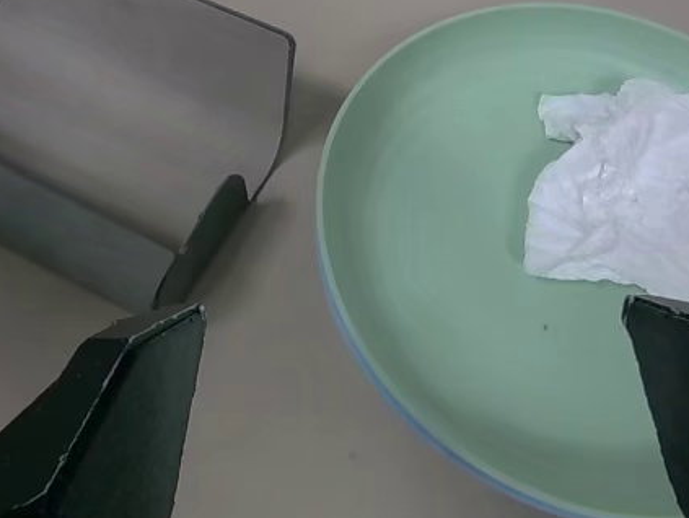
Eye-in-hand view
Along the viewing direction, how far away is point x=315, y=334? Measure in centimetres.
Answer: Around 20.9 centimetres
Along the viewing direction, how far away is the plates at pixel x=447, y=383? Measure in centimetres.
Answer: Around 19.8 centimetres
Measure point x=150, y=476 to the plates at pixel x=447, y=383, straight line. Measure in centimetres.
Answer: Around 13.3 centimetres
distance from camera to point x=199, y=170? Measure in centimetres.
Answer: Around 23.6 centimetres
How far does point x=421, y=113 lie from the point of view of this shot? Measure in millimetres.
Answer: Around 243 millimetres
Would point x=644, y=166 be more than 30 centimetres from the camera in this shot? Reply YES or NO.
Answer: NO
